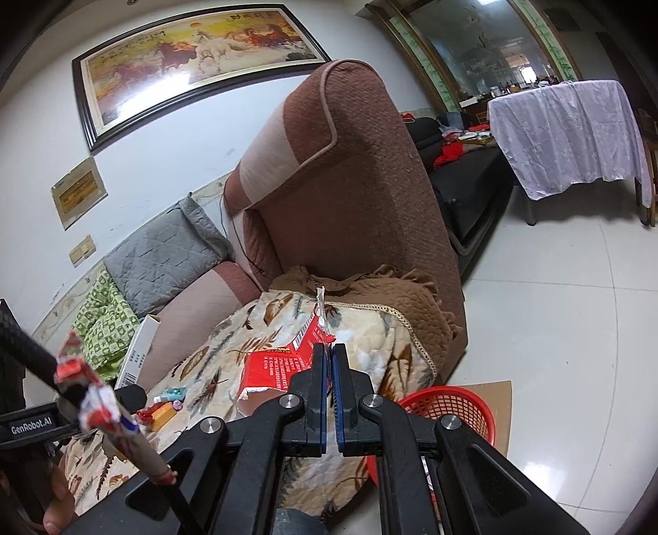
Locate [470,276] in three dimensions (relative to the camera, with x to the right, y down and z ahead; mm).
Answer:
(709, -39, 1088)

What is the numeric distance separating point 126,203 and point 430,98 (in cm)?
314.6

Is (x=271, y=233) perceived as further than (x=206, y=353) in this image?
Yes

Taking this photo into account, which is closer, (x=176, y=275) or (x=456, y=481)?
(x=456, y=481)

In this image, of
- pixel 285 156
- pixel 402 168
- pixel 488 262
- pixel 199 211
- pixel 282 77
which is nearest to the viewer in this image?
pixel 402 168

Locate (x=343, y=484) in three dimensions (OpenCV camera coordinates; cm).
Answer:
(3.6, 37.9, 36.9)

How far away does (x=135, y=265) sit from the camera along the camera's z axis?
0.883m

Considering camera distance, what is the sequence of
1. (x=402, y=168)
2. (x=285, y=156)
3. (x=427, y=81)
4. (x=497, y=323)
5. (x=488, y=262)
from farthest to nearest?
(x=427, y=81) → (x=488, y=262) → (x=497, y=323) → (x=285, y=156) → (x=402, y=168)

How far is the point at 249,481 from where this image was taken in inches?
1.79

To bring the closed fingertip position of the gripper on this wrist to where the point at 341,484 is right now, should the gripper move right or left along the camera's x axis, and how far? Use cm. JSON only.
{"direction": "right", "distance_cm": 3.0}

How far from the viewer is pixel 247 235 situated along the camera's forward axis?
1029 mm

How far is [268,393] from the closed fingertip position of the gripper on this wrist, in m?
0.037

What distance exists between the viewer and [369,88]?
439 mm

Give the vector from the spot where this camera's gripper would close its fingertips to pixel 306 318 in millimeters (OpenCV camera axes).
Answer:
(-47, 47, 490)

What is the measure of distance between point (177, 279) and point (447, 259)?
1.049 m

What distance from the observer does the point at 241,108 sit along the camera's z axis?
1.229 m

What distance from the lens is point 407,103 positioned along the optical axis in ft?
6.819

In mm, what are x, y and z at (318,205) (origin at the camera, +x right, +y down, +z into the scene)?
(-18, -220, 680)

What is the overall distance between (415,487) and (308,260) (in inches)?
33.65

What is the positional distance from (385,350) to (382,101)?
0.545 meters

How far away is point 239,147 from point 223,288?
86.0cm

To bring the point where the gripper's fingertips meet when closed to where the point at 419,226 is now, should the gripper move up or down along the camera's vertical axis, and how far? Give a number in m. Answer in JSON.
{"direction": "up", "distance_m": 0.167}

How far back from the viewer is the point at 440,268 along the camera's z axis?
1.901 feet

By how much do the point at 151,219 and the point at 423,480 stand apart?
1.383 m

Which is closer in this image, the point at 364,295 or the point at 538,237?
the point at 364,295

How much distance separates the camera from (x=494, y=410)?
41.5 centimetres

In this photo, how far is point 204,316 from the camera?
0.938 meters
